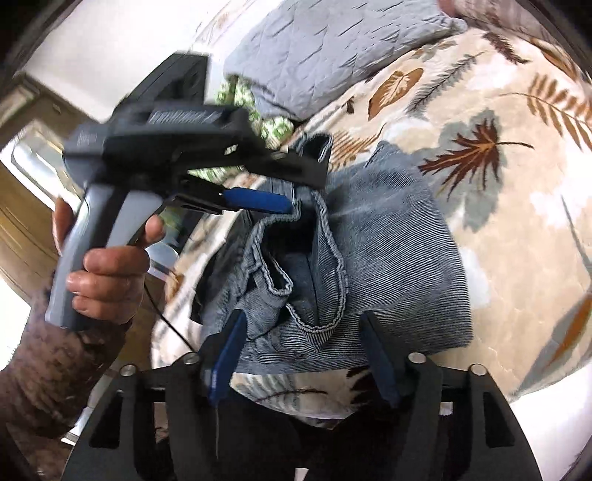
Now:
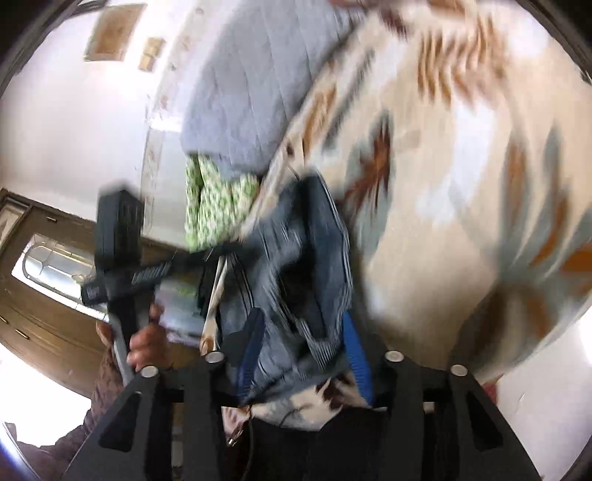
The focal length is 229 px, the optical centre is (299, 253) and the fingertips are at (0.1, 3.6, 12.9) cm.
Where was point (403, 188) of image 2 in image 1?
[516, 179]
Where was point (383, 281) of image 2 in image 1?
[492, 254]
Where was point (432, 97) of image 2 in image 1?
[544, 119]
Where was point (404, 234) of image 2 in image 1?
[518, 218]
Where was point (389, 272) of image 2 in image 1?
[500, 248]
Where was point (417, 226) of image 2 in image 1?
[532, 216]
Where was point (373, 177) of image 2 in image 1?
[476, 156]
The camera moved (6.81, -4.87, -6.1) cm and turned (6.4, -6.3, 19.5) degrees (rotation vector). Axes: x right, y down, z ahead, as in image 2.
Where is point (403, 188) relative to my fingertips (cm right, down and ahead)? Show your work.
Same point in image 1: (516, 179)
Lens distortion: too large to triangulate
Depth by eye ≈ 15.9 cm
Right of the camera ≈ 8.0 cm
Down from the camera ≈ -5.0 cm
Offset = (right, down, depth) − fingertips = (8.0, -5.0, 15.9) − (0.1, 3.6, 12.9) = (7.9, -8.6, 3.0) cm
Between the fingers? no
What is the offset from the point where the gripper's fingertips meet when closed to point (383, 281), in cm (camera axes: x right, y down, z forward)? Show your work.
Same point in image 1: (492, 254)
Lens distortion: too large to triangulate
Depth by eye ≈ 15.3 cm
Right of the camera ≈ 5.9 cm
Down from the camera ≈ 2.0 cm
Offset = (right, down, depth) − fingertips = (5.9, 2.0, 15.3) − (0.1, 3.6, 12.9) = (5.8, -1.6, 2.4) cm
Between the fingers? no
